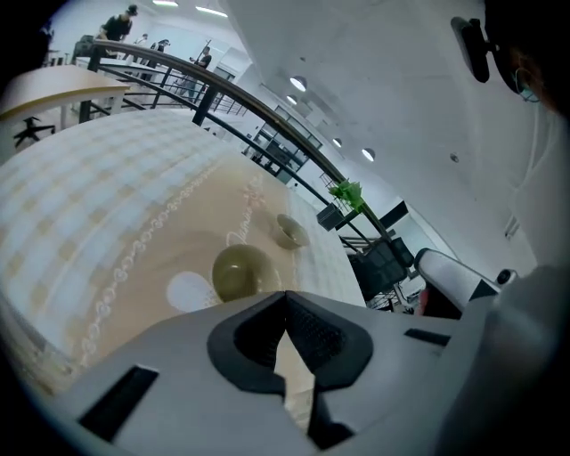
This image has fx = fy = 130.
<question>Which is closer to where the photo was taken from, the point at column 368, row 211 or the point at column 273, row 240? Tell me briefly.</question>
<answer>The point at column 273, row 240 is nearer the lens.</answer>
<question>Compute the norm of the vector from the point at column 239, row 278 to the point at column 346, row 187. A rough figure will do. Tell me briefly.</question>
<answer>Looks like 548 mm.</answer>
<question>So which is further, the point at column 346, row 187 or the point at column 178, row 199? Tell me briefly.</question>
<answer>The point at column 346, row 187 is more distant.</answer>
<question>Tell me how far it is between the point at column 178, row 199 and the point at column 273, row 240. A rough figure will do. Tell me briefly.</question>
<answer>roughly 246 mm</answer>
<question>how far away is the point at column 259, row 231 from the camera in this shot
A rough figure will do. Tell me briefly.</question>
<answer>Close to 347 mm.</answer>
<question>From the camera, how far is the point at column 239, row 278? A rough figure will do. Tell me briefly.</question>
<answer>Somewhere near 223 mm.</answer>
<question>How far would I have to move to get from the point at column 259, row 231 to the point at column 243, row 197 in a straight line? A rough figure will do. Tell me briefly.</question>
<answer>Roughly 123 mm in a straight line.</answer>
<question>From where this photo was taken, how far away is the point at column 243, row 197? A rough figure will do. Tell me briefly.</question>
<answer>The depth is 391 mm.</answer>
